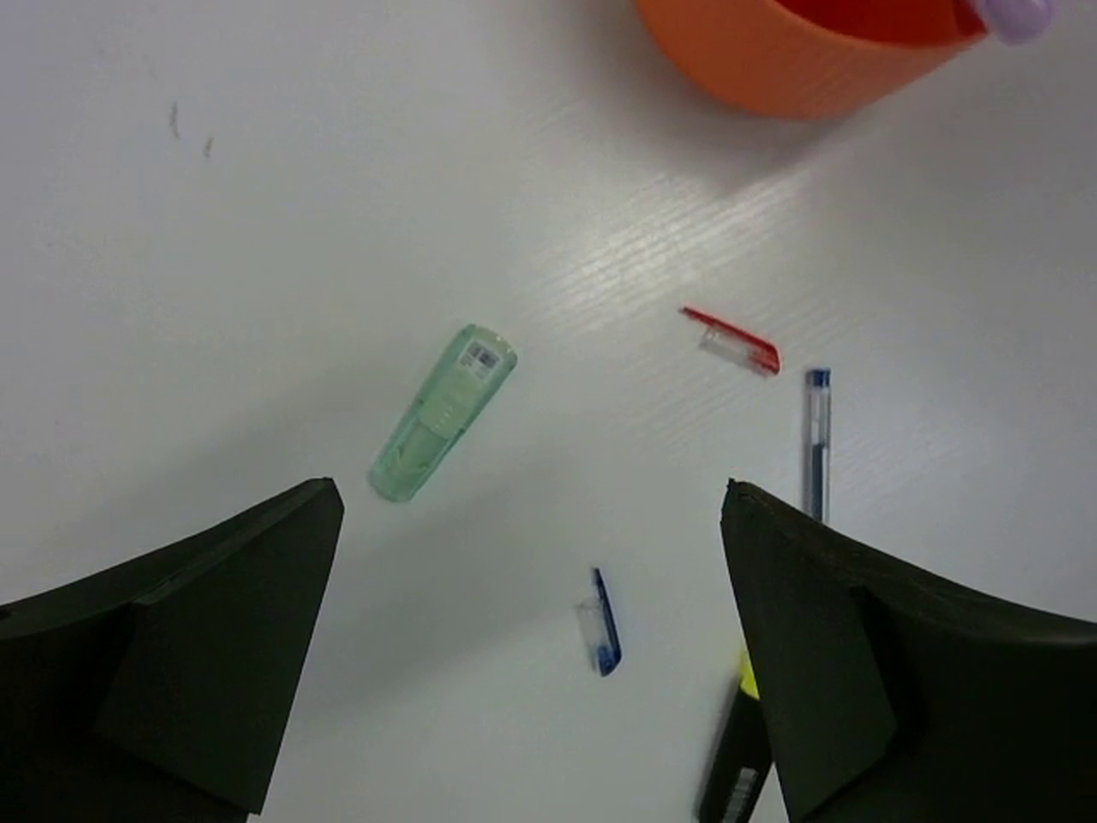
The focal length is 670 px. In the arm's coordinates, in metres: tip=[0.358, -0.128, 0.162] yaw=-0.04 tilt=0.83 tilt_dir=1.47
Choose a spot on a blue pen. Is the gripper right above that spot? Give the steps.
Blue pen: at (816, 496)
Going straight down, the gripper lands at: (518, 440)
Gap right in the picture ≈ 0.138 m
Gap up in the picture ≈ -0.029 m
Picture right, in the arm's axes = (cos(yaw), sin(yaw)) = (cos(-0.04), sin(-0.04)) = (0.999, -0.040)
Picture up, in the arm's axes = (-sin(yaw), cos(yaw)) = (0.040, 0.999)
Move = gap right × picture right + gap up × picture up = 0.138 × (0.999, -0.040) + (-0.029) × (0.040, 0.999) = (0.137, -0.034) m
Goal = tip + move = (0.358, -0.128) + (0.137, -0.034) = (0.495, -0.162) m
Length of the move = √(0.137² + (-0.034)²) = 0.141 m
Lined up (within 0.02 m)? 0.141 ≥ 0.02, so no
